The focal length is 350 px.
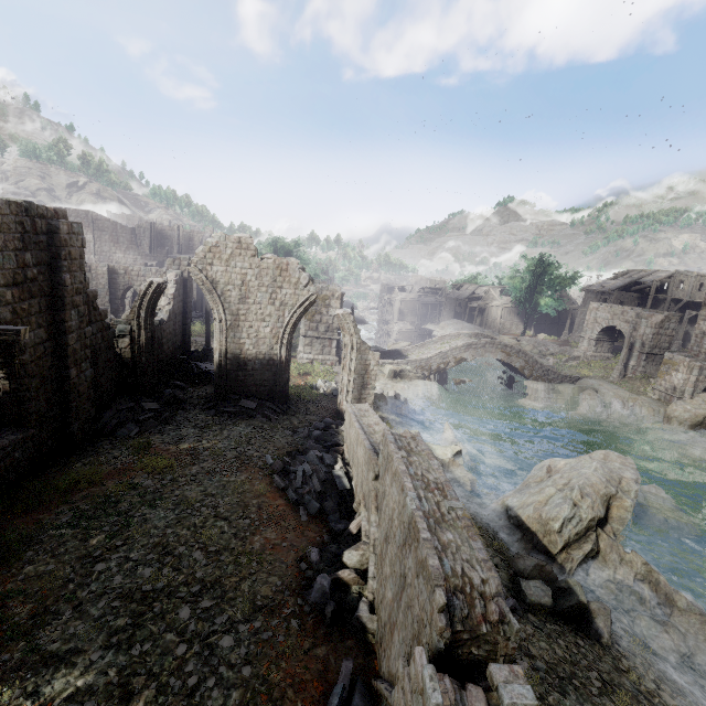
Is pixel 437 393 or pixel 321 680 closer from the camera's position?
pixel 321 680

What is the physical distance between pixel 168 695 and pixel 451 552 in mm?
4434

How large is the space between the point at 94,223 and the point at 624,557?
6343 cm

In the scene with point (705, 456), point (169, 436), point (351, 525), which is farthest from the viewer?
point (705, 456)

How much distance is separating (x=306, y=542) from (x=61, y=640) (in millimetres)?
4417

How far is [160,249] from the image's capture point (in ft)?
169

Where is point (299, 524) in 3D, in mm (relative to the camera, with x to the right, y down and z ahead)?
(-1345, 4313, 8875)

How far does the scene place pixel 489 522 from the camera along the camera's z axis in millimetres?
12203

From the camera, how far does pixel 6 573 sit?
21.7ft

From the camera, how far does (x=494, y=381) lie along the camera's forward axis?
36562 mm

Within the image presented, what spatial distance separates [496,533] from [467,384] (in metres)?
24.7

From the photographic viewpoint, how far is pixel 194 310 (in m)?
49.6

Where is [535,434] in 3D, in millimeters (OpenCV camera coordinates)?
(12817, 5692, 24781)

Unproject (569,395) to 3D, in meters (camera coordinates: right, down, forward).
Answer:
(19.10, 3.74, 31.11)

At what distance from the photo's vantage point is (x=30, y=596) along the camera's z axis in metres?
6.19

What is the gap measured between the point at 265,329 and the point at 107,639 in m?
11.8

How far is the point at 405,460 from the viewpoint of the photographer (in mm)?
6504

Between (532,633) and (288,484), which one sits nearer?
(532,633)

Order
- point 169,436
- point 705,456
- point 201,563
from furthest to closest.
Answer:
point 705,456
point 169,436
point 201,563

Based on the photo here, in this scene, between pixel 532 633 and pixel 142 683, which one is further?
pixel 532 633

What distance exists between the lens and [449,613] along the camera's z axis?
3766 millimetres

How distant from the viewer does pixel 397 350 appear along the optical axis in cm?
3431

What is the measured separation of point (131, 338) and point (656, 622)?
1967 cm
